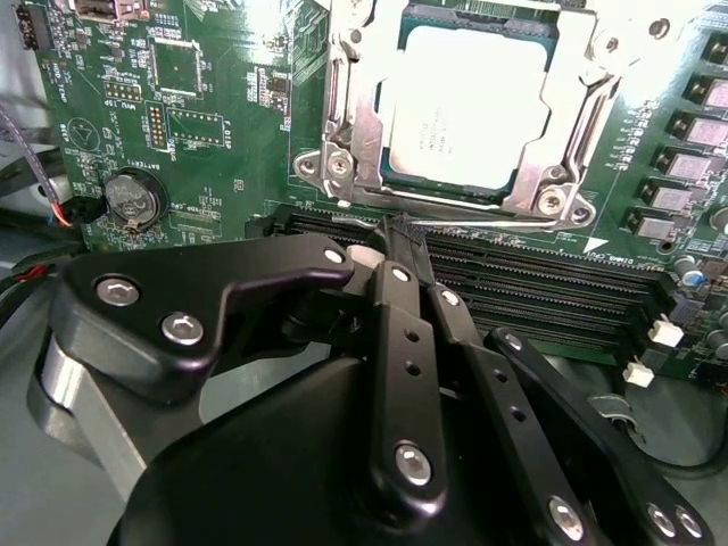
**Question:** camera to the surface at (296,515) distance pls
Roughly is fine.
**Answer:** It's about 6 cm away.

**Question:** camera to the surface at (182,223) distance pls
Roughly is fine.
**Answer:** It's about 18 cm away.

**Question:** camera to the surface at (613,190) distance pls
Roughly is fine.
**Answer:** It's about 15 cm away.

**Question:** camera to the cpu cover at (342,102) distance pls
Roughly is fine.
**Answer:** It's about 14 cm away.

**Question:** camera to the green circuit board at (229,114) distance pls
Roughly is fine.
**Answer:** It's about 15 cm away.

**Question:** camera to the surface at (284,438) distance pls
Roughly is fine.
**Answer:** It's about 7 cm away.

